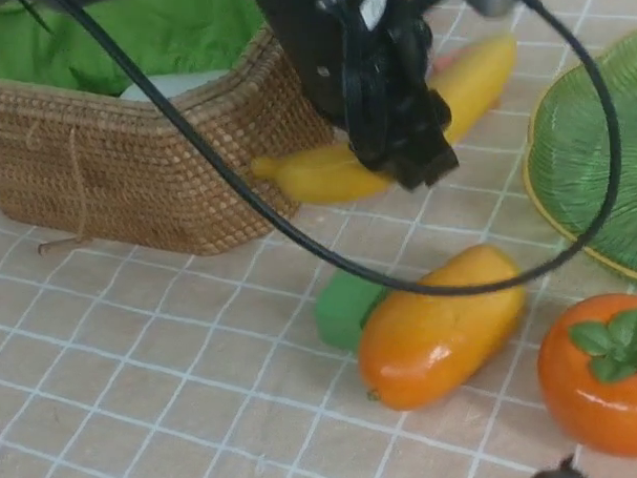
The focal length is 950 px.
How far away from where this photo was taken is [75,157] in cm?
64.2

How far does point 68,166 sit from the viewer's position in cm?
65.6

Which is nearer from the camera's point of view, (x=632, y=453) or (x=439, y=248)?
(x=632, y=453)

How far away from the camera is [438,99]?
1.644 feet

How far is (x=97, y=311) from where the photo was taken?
0.654 metres

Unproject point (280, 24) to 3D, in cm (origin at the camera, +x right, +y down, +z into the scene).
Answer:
(-1.8, -9.9, 44.9)

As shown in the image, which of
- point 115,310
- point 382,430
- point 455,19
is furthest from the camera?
point 455,19

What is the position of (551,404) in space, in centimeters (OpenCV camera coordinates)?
(12.0, 8.6, 49.1)

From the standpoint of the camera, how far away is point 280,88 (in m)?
0.618

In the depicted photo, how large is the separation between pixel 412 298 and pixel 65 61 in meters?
0.377

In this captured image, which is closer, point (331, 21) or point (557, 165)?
point (331, 21)

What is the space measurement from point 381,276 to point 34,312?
0.923 ft

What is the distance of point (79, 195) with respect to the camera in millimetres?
673

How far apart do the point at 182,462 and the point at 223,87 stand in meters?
0.228

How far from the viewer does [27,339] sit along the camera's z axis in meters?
0.650

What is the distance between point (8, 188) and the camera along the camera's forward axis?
713 mm

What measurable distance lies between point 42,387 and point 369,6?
0.332 m
